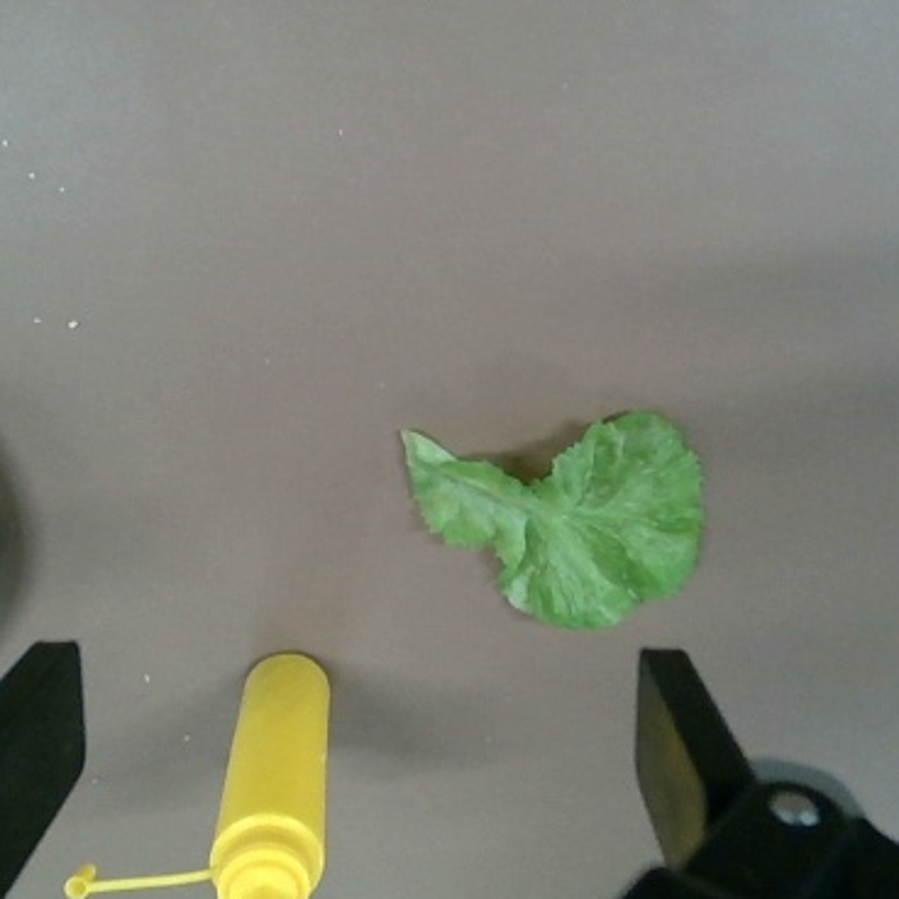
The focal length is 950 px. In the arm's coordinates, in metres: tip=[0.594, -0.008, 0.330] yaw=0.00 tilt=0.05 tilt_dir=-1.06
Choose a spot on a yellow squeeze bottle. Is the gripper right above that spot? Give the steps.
Yellow squeeze bottle: pixel (269, 841)
Where the gripper would land: (388, 340)
Gap right in the image ≈ -0.050 m
Gap up in the image ≈ -0.187 m
Image right, in the arm's axes = (cos(yaw), sin(yaw)) = (cos(0.00), sin(0.00)) = (1.000, 0.000)
Image up, in the arm's axes = (-sin(yaw), cos(yaw)) = (0.000, 1.000)
Move = gap right * image right + gap up * image up = -0.050 * (1.000, 0.000) + (-0.187) * (0.000, 1.000) = (-0.050, -0.187) m
New position = tip + move = (0.594, -0.008) + (-0.050, -0.187) = (0.544, -0.195) m
Distance to move = sqrt((-0.050)^2 + (-0.187)^2) = 0.194 m
Lined up (within 0.02 m)? 0.194 >= 0.02, so no
